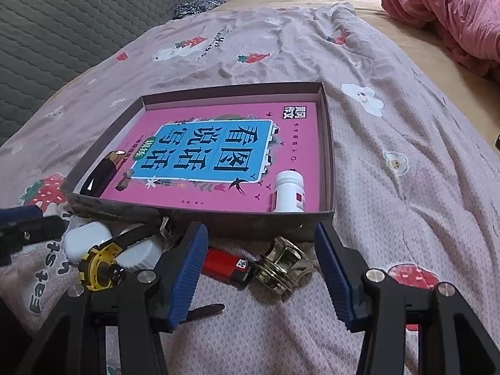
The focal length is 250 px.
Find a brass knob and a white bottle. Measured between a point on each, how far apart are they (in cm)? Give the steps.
Brass knob: at (283, 265), depth ≈ 16.0 cm
White bottle: at (289, 191), depth ≈ 19.9 cm
Difference in the image plane ≈ 4.8 cm
Depth difference = 19.9 − 16.0 = 3.9 cm
Total distance = √(difference in the image plane² + depth difference²) = √(4.8² + 3.9²) = 6.2 cm
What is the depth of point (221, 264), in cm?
19.2
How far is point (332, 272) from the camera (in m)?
0.088
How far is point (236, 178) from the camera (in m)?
0.256
